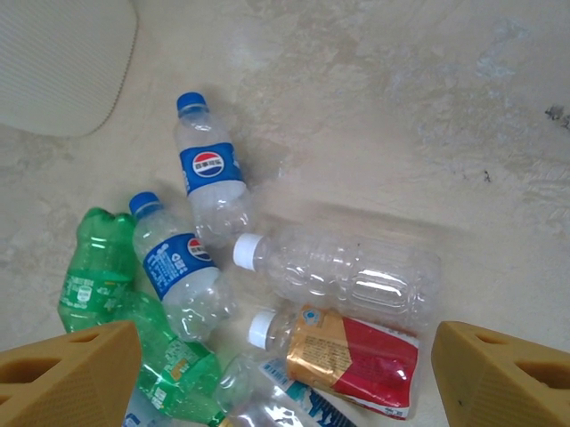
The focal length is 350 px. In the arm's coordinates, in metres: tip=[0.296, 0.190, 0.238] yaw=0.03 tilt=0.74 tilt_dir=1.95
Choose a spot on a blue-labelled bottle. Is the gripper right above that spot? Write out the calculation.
Blue-labelled bottle: pixel (209, 173)
Spot straight below the gripper: (357, 307)
Error right in the picture ≈ -0.125 m
Error up in the picture ≈ 0.113 m
Picture right, in the arm's axes = (cos(yaw), sin(yaw)) = (cos(0.03), sin(0.03)) = (1.000, 0.030)
Picture up, in the arm's axes = (-sin(yaw), cos(yaw)) = (-0.030, 1.000)
Move = error right · picture right + error up · picture up = -0.125 · (1.000, 0.030) + 0.113 · (-0.030, 1.000) = (-0.128, 0.109) m
Target = tip + move = (0.296, 0.190) + (-0.128, 0.109) = (0.168, 0.299) m
Length of the move = √((-0.128)² + 0.109²) = 0.168 m
Lined up (within 0.02 m)? 0.168 ≥ 0.02, so no
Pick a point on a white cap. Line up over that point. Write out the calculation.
White cap: pixel (247, 251)
Spot straight below the gripper: (357, 307)
Error right in the picture ≈ -0.091 m
Error up in the picture ≈ 0.045 m
Picture right, in the arm's axes = (cos(yaw), sin(yaw)) = (cos(0.03), sin(0.03)) = (1.000, 0.030)
Picture up, in the arm's axes = (-sin(yaw), cos(yaw)) = (-0.030, 1.000)
Move = error right · picture right + error up · picture up = -0.091 · (1.000, 0.030) + 0.045 · (-0.030, 1.000) = (-0.092, 0.042) m
Target = tip + move = (0.296, 0.190) + (-0.092, 0.042) = (0.204, 0.232) m
Length of the move = √((-0.092)² + 0.042²) = 0.101 m
Lined up before the move (within 0.02 m)? 0.101 ≥ 0.02, so no
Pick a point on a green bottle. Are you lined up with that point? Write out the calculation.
Green bottle: pixel (93, 276)
Spot straight below the gripper: (357, 307)
Error right in the picture ≈ -0.245 m
Error up in the picture ≈ 0.024 m
Picture right, in the arm's axes = (cos(yaw), sin(yaw)) = (cos(0.03), sin(0.03)) = (1.000, 0.030)
Picture up, in the arm's axes = (-sin(yaw), cos(yaw)) = (-0.030, 1.000)
Move = error right · picture right + error up · picture up = -0.245 · (1.000, 0.030) + 0.024 · (-0.030, 1.000) = (-0.246, 0.017) m
Target = tip + move = (0.296, 0.190) + (-0.246, 0.017) = (0.050, 0.207) m
Length of the move = √((-0.246)² + 0.017²) = 0.247 m
Lined up (within 0.02 m)? 0.247 ≥ 0.02, so no
